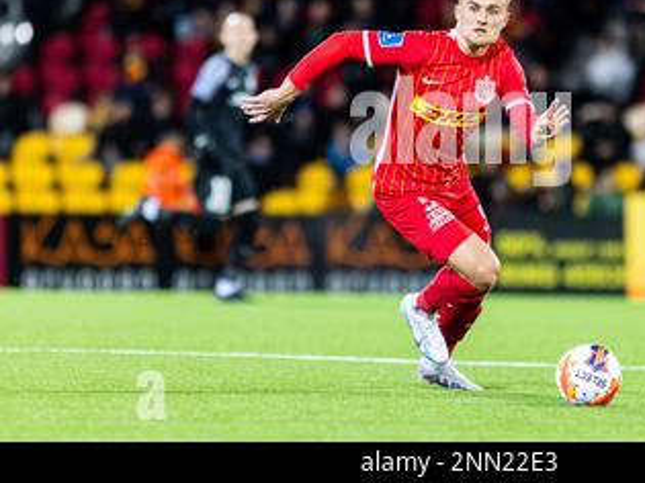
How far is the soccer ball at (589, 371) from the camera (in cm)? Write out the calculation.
Endpoints: (555, 374), (622, 374)
Real size ≈ 32.0 cm
Apparent size = 622 − 555 = 67 px
Focal length ≈ 2130 px
Depth = focal length × real size ÷ apparent size = 2130 × 32.0 ÷ 67 = 1017.3 cm
